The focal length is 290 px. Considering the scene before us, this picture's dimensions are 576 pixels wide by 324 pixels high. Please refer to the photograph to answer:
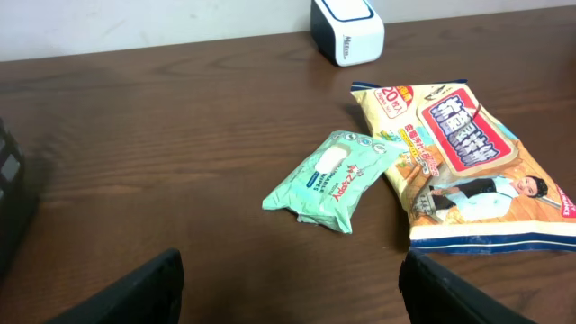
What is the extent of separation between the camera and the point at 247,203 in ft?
0.892

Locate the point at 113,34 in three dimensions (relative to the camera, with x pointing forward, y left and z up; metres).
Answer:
(0.496, 0.302, 0.220)

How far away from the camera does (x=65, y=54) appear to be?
1.628 feet

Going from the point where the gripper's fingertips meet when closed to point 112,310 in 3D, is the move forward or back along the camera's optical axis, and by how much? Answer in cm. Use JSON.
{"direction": "back", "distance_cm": 3.3}

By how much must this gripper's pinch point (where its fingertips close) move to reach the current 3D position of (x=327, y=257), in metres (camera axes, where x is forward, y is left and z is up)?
(0.138, -0.031, -0.042)

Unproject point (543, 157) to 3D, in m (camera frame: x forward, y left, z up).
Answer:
(0.319, -0.279, 0.005)

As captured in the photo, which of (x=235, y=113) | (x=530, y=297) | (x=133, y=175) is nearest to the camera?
(x=530, y=297)

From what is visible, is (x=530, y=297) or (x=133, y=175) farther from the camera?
(x=133, y=175)

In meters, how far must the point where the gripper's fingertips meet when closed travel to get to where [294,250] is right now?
0.147

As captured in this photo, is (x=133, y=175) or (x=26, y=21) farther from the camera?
(x=26, y=21)

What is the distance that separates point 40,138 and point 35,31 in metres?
0.250

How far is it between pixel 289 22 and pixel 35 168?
46.2 cm

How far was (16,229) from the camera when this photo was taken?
236 mm

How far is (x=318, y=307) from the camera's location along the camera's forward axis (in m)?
0.206

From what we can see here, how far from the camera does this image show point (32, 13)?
0.450 m

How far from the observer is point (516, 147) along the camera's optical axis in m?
0.226

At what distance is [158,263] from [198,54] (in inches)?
19.03

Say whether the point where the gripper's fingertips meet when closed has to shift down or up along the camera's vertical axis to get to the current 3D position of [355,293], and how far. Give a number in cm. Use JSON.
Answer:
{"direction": "down", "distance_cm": 6.2}

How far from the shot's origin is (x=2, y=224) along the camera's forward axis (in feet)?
0.711

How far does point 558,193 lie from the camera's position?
21.3cm

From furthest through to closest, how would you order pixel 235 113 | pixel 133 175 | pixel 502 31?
1. pixel 502 31
2. pixel 235 113
3. pixel 133 175

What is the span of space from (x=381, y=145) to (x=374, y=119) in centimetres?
3.7

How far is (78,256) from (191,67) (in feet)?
1.066

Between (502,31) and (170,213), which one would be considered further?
(502,31)

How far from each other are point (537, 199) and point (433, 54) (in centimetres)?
37.5

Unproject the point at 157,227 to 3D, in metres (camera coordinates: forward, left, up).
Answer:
(0.254, 0.116, -0.056)

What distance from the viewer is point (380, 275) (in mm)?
223
